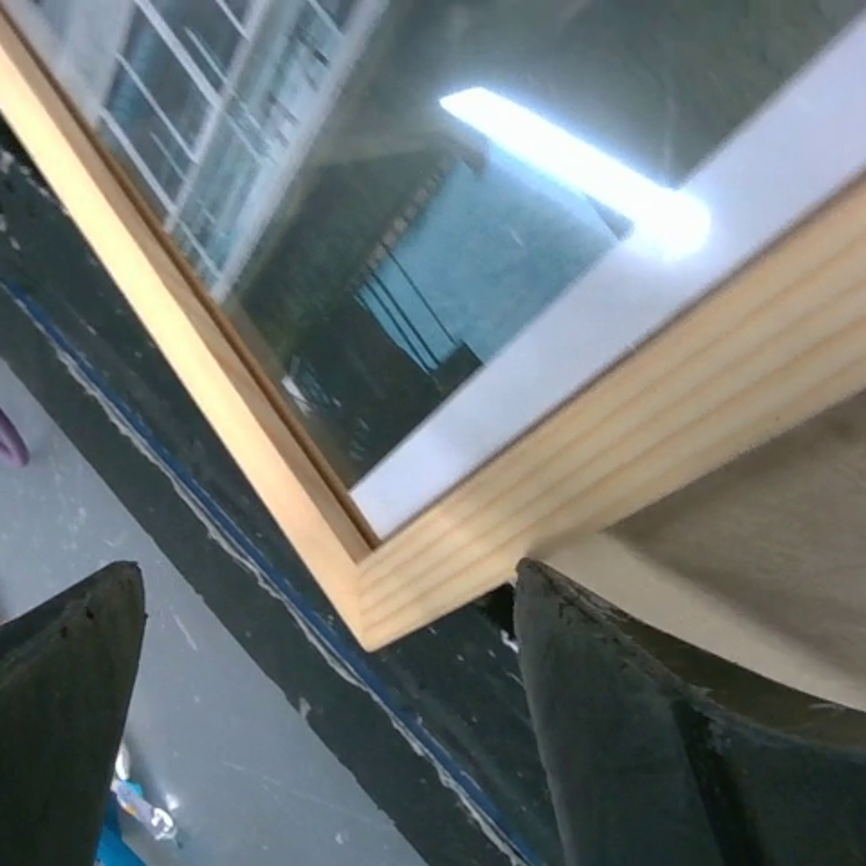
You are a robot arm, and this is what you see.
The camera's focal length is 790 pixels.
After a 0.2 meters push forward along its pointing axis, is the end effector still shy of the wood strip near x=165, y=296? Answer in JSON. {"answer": false}
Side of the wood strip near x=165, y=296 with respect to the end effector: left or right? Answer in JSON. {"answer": "left"}
